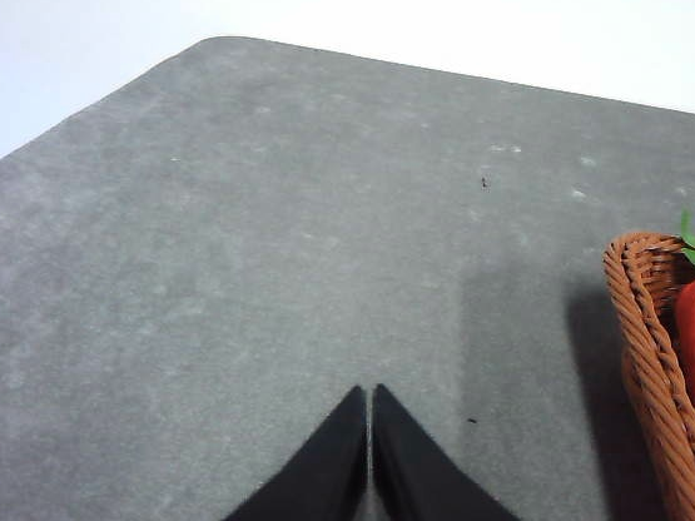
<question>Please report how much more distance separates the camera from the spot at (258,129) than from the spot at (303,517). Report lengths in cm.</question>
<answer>43.9</answer>
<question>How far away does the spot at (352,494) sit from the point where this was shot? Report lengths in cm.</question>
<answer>9.2</answer>
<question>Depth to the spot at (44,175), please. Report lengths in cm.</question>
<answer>41.2</answer>
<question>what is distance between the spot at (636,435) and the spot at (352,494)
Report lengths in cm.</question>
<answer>23.1</answer>
